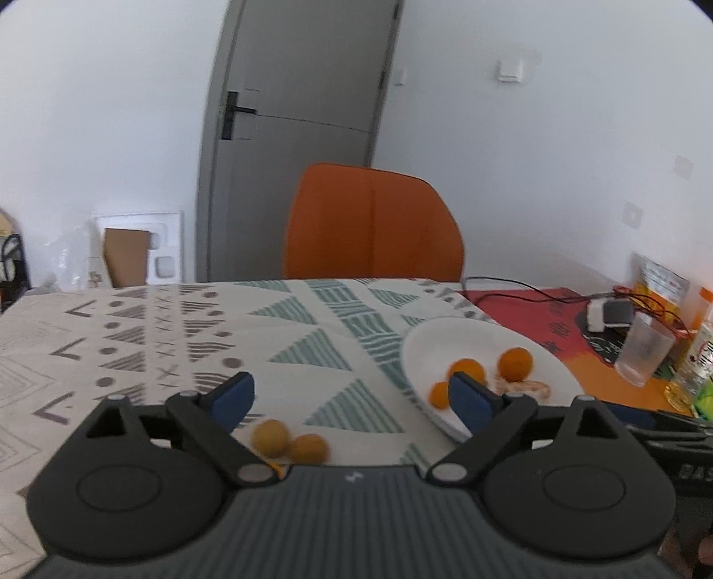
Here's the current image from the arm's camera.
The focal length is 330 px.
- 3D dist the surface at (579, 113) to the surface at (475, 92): 45.8 cm.
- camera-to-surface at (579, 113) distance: 65.8 cm.
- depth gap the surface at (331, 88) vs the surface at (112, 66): 50.9 cm.
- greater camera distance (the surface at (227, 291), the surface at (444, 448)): The surface at (227, 291).
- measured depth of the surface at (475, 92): 99.9 cm.
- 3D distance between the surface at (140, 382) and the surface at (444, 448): 26.2 cm.
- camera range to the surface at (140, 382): 23.5 cm.
